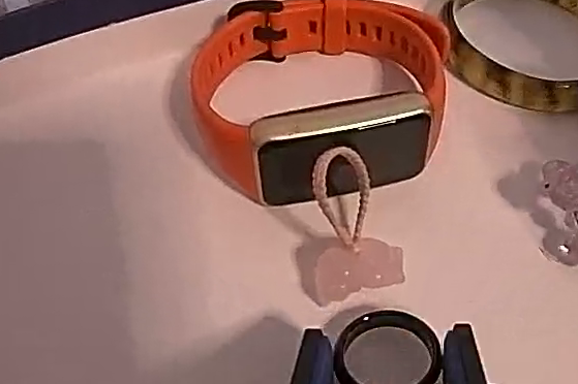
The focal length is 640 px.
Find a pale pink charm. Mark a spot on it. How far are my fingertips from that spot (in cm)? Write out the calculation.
Where the fingertips would meet: pixel (382, 351), depth: about 13.1 cm
Pale pink charm: pixel (357, 267), depth: about 14.3 cm
Ahead = object depth - fingertip depth = 14.3 - 13.1 = 1.2 cm
Right of the fingertips: about -0.6 cm
Down from the fingertips: about -1.6 cm
Total distance = sqrt(ahead^2 + right^2 + down^2) = sqrt(1.2^2 + (-0.6)^2 + (-1.6)^2) = 2.1 cm
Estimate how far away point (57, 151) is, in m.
0.156
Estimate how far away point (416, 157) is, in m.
0.154
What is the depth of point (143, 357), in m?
0.127
